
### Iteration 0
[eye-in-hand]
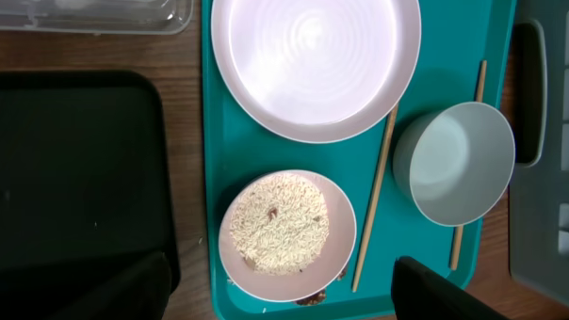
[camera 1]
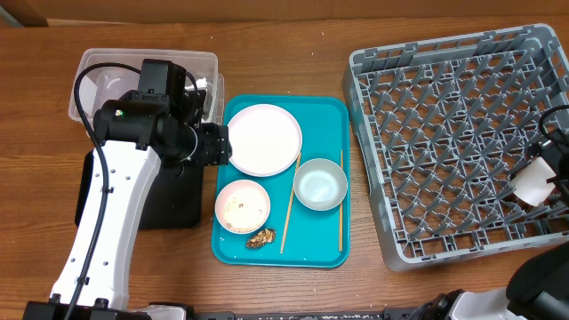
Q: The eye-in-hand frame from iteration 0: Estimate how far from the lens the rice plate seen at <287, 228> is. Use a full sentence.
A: The estimated depth of the rice plate seen at <287, 228> from the camera is 28.9 centimetres.

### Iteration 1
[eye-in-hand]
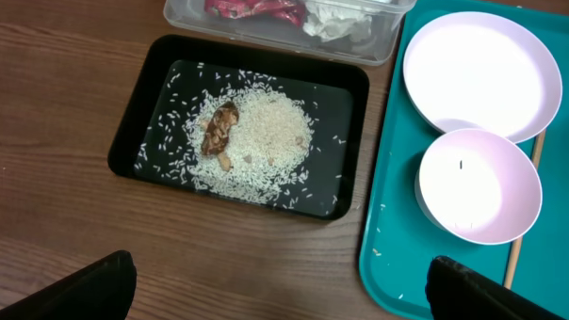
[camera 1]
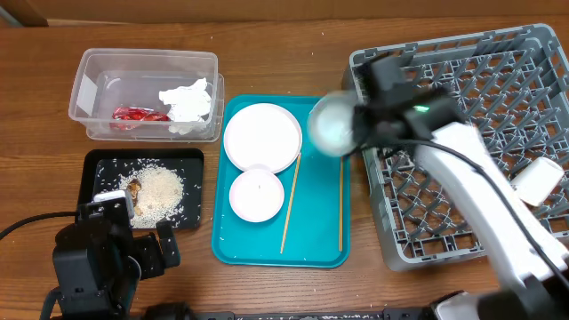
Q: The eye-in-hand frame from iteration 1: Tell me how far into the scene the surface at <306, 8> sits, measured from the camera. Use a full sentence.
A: In camera coordinates, the surface at <306, 8> has a depth of 38.3 centimetres.

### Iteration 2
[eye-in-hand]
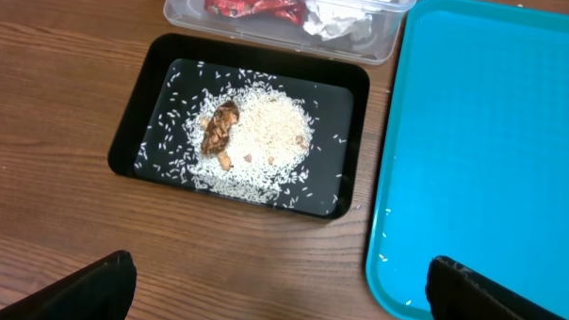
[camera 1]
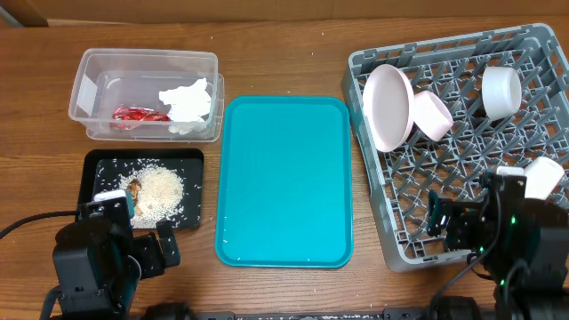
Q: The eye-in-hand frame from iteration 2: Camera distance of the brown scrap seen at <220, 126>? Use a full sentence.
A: The brown scrap seen at <220, 126> is at a depth of 36.2 centimetres.
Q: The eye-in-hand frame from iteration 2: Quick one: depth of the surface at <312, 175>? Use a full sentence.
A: The image puts the surface at <312, 175> at a depth of 35.9 centimetres.
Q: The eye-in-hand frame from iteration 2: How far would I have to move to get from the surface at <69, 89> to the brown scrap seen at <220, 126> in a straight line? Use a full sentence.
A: The surface at <69, 89> and the brown scrap seen at <220, 126> sit about 21.9 centimetres from each other.
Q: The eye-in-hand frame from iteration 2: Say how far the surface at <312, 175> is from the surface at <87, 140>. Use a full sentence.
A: The real-world distance between the surface at <312, 175> and the surface at <87, 140> is approximately 28.4 centimetres.
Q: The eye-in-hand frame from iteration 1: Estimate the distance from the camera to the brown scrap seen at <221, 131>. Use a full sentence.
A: In camera coordinates, the brown scrap seen at <221, 131> has a depth of 36.1 centimetres.
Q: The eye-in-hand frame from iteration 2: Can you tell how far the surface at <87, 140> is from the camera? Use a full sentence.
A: From the lens, the surface at <87, 140> is about 38.0 centimetres away.
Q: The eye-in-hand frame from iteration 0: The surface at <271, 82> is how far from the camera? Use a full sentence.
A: The distance between the lens and the surface at <271, 82> is 26.9 centimetres.
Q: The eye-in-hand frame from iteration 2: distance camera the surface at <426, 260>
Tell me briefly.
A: The surface at <426, 260> sits 33.0 centimetres from the camera.
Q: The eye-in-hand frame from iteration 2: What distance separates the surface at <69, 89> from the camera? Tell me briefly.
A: The depth at the surface at <69, 89> is 40.1 centimetres.
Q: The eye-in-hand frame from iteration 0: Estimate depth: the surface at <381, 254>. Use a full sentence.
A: The surface at <381, 254> has a depth from the camera of 34.0 centimetres.
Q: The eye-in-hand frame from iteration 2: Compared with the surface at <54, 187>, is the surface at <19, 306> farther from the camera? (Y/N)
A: N.
